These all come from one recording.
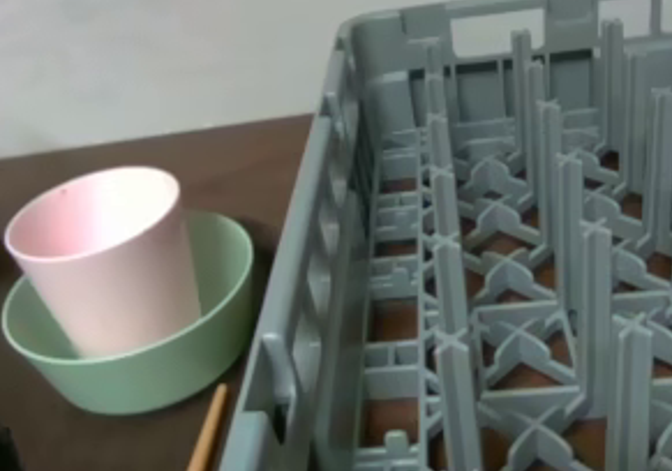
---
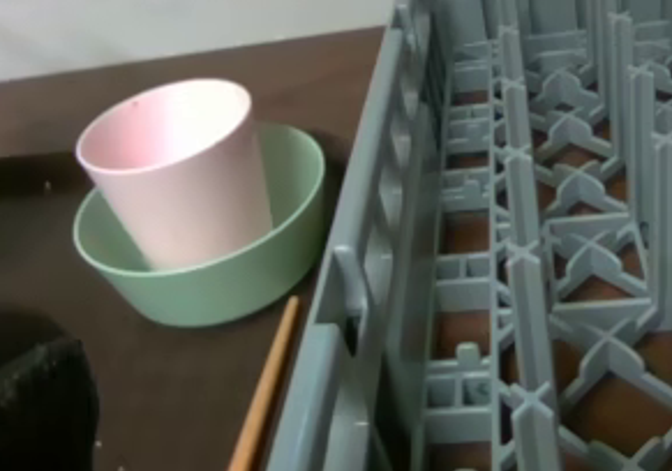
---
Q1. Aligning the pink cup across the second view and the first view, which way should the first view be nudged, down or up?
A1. up

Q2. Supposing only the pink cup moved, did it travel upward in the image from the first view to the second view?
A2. yes

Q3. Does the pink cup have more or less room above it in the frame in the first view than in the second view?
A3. more

